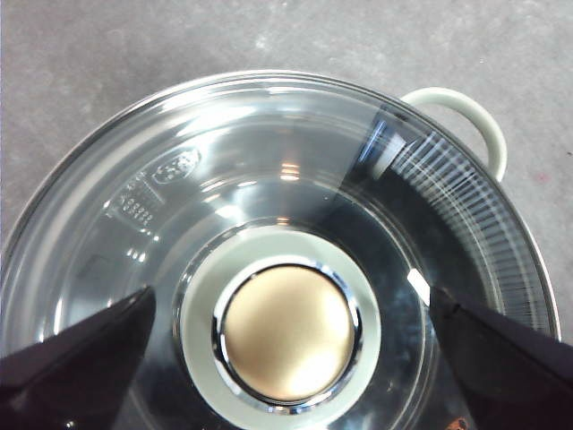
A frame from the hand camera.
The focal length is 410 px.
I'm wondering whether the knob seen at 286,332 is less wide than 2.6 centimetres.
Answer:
no
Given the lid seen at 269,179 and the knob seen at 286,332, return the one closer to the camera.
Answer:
The knob is the nearer one.
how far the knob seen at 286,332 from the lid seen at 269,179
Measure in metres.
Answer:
0.107 metres or so.
